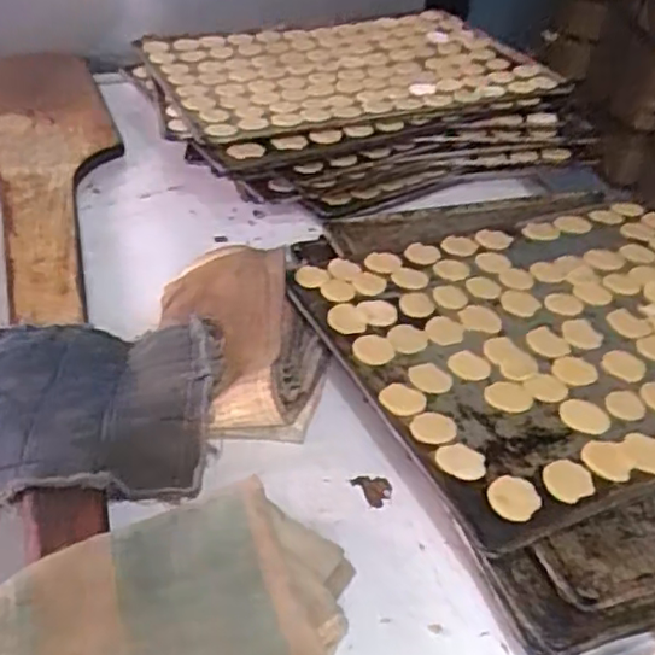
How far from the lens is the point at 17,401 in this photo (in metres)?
0.55

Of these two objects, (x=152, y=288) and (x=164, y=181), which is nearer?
(x=152, y=288)

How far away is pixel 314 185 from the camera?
827mm

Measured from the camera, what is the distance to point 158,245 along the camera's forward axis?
0.82 m

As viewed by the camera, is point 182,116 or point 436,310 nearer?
point 436,310

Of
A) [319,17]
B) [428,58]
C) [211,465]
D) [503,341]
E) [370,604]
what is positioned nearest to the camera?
[370,604]

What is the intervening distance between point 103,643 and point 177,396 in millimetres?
199

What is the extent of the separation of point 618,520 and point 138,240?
0.56m

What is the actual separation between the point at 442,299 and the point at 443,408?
0.14m

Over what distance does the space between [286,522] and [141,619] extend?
112 mm

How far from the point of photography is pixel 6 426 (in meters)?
0.53

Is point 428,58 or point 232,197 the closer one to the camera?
point 232,197

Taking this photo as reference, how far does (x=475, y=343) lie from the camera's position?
0.62 meters

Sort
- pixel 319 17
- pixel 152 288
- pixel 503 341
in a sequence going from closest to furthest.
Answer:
pixel 503 341
pixel 152 288
pixel 319 17

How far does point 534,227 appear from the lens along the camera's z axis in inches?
30.89

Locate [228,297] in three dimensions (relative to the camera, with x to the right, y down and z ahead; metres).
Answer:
(-0.084, -0.026, 0.662)

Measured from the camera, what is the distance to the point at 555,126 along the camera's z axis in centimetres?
91.9

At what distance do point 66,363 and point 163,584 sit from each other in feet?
0.73

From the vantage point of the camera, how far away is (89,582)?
1.423ft

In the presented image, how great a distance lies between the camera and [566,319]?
2.132ft

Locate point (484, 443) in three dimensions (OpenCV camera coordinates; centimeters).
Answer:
(10.6, 7.8, 52.3)

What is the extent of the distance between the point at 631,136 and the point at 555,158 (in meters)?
1.80

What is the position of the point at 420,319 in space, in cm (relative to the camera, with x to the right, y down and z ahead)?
(7.7, -0.7, 64.0)
